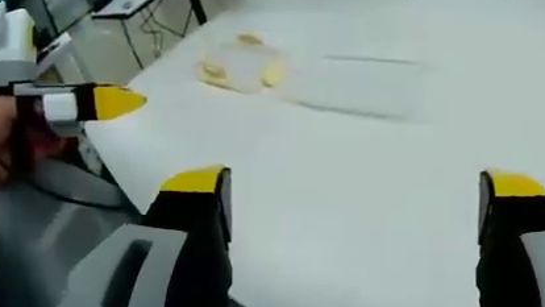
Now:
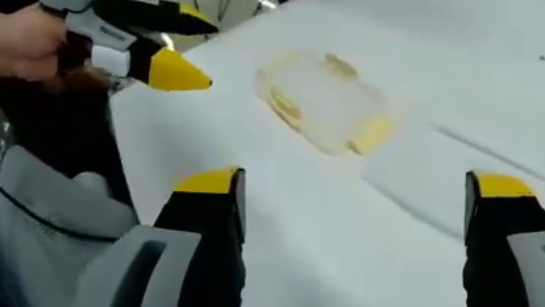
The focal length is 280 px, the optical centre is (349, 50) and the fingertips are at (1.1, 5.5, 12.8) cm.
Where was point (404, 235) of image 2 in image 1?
[314, 122]
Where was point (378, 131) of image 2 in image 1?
[283, 70]
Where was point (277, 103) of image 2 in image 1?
[207, 73]
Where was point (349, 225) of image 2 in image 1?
[271, 128]
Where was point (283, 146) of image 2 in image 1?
[216, 99]
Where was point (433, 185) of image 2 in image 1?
[332, 88]
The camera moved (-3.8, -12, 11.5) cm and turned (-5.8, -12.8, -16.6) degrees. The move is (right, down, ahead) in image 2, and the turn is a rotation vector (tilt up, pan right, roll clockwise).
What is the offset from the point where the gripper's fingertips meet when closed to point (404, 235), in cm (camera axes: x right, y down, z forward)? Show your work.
Same point in image 1: (314, 122)
Lens distortion: too large to triangulate
Estimated depth: about 20.8 cm
Right of the camera: about 5.0 cm
Down from the camera: about 16.6 cm
From the fingertips = (right, down, depth) - fingertips = (5.0, 16.6, 20.8) - (1.1, 5.5, 12.8) = (3.9, 11.1, 8.0) cm
Would the fingertips close on that exact spot? no
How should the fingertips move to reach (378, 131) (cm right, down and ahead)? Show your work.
Same point in image 1: (283, 70)
Lens distortion: small
Without the rotation = (283, 70) rotated by (5.8, 12.8, 16.6) degrees = (347, 31)
Parallax in y = 31 - 131 = -100 px
Pixels from centre = 31 - 50 = -19 px
Depth = (focal length * move down - pixels from centre * move ahead) / parallax = (280 * (-12) - (-19) * 11.5) / (-100) = (-3360 - (-218.5)) / (-100) = -3141.5 / (-100) = 31.4 cm
Right of the camera: about 3.3 cm
Down from the camera: about 9.4 cm
From the fingertips = (right, down, depth) - fingertips = (3.3, 9.4, 31.4) - (1.1, 5.5, 12.8) = (2.2, 3.9, 18.6) cm
Would the fingertips close on that exact spot? no
